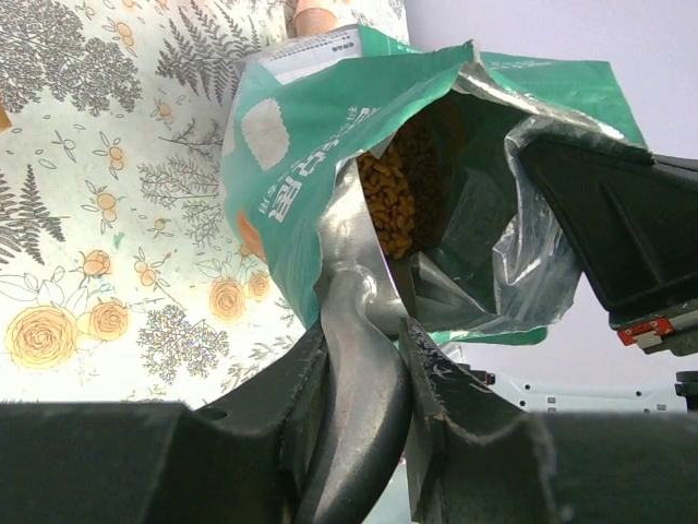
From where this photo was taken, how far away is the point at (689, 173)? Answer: ~175 mm.
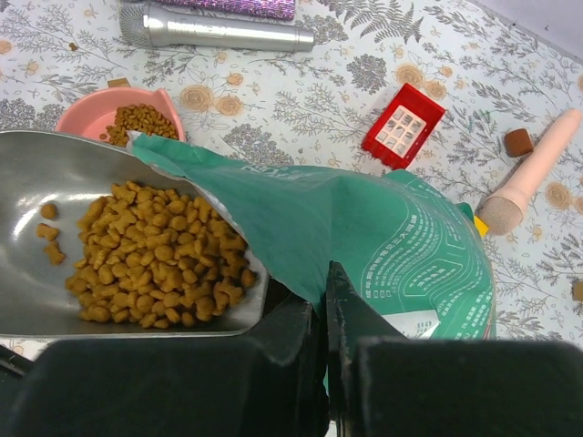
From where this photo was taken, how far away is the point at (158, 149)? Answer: ~171 mm.
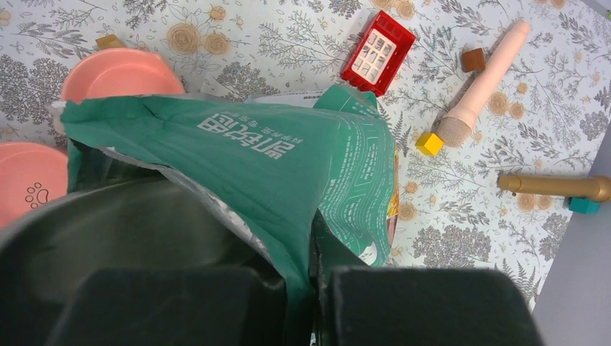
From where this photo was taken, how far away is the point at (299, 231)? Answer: ~100 mm.
